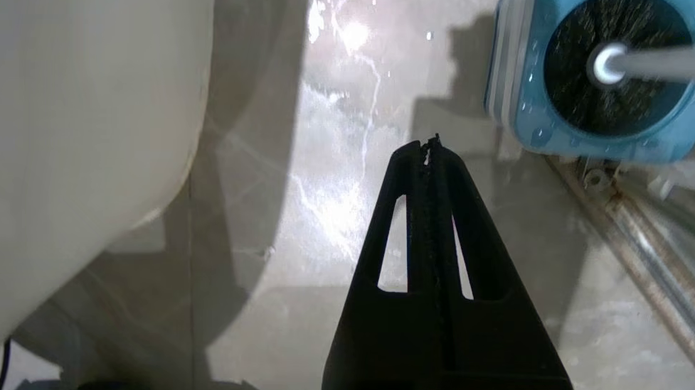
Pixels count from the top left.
distance from the spot at 241,134 to the pale floor tiles seen at 321,207 ... 0.10 meters
distance from the squarish blue holder seen at 527,116 to the toilet brush seen at 609,67 ... 0.05 meters
distance from the spot at 550,197 to the spot at 162,385 ... 0.47 meters
distance from the spot at 293,80 to the spot at 19,86 ... 0.23 meters
distance from the spot at 109,333 to the spot at 587,375 ... 0.53 meters
the spot at 587,375 depth value ... 0.47 meters
estimated depth of the squarish blue holder seen at 527,116 ... 0.23 meters
the toilet brush seen at 609,67 or the pale floor tiles seen at 321,207 nearer camera ... the toilet brush
